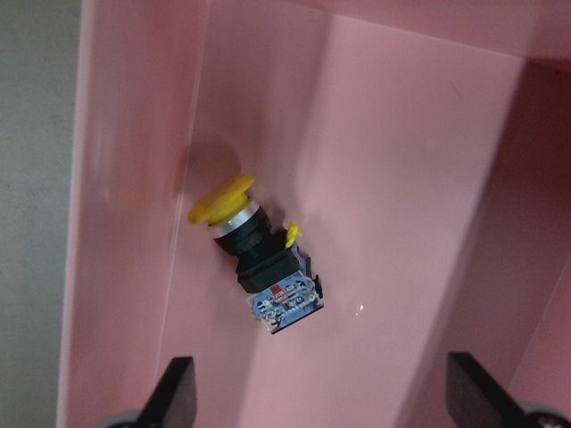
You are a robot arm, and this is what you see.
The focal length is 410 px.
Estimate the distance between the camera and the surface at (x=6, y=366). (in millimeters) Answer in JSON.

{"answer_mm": 268}

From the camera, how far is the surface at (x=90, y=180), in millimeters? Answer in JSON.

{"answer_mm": 130}

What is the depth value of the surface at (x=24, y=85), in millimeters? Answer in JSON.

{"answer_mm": 216}

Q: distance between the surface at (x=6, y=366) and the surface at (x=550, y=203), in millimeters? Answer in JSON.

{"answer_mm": 344}

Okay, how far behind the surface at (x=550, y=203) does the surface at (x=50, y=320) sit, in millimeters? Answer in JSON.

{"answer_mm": 34}

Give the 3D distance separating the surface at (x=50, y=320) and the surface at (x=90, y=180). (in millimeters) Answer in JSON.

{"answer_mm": 170}

